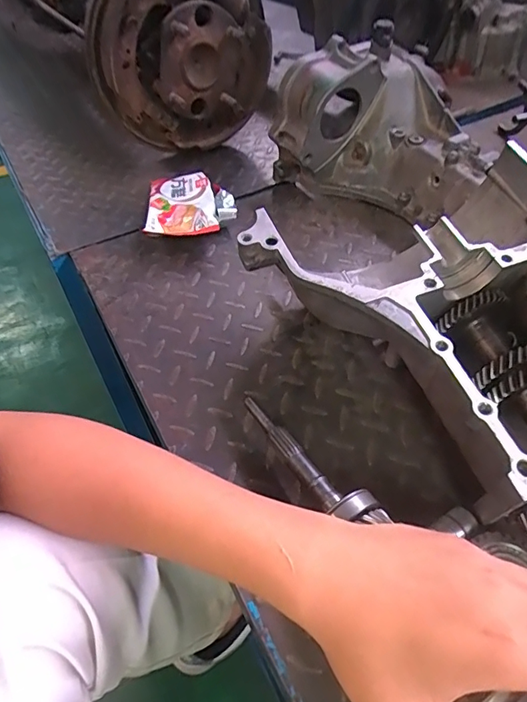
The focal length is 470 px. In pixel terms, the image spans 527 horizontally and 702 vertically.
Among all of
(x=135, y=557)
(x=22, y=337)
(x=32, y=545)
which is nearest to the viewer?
(x=32, y=545)

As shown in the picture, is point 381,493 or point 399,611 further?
point 381,493

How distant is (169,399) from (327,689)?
0.256 meters

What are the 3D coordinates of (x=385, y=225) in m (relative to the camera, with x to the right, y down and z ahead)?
(0.157, -0.161, 0.603)

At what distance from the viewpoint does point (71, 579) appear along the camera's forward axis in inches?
11.67

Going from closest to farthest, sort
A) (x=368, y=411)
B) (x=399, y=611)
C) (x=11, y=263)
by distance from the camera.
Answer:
(x=399, y=611) → (x=368, y=411) → (x=11, y=263)

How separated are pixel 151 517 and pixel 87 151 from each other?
2.448 ft

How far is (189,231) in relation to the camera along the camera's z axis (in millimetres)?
560

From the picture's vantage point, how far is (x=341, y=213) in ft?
2.029

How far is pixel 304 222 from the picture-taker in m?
0.604

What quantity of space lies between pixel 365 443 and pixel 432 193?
13.44 inches

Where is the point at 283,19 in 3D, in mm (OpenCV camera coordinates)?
(48, -787, 1117)

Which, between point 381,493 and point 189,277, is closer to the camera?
point 381,493

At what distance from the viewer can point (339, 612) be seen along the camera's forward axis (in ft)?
0.748

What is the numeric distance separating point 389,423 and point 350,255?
0.768ft

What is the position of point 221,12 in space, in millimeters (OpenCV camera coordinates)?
(-53, -429, 596)

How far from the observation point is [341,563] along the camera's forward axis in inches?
9.32

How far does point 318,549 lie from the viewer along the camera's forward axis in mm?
244

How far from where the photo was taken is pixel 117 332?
49.2 cm

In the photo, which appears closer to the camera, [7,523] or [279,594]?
[279,594]

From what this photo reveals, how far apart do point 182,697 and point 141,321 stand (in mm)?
707

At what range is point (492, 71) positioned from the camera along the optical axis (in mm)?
884

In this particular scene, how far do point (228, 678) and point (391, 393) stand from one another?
2.236 ft
